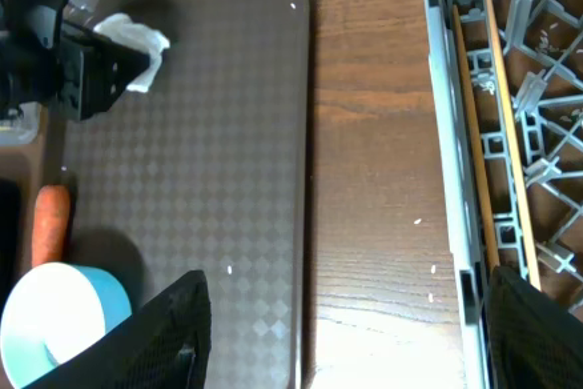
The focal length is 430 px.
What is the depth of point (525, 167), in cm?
32.0
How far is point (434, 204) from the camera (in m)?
0.350
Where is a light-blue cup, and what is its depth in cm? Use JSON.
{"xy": [68, 304], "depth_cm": 41.3}
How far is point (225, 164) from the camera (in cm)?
40.6
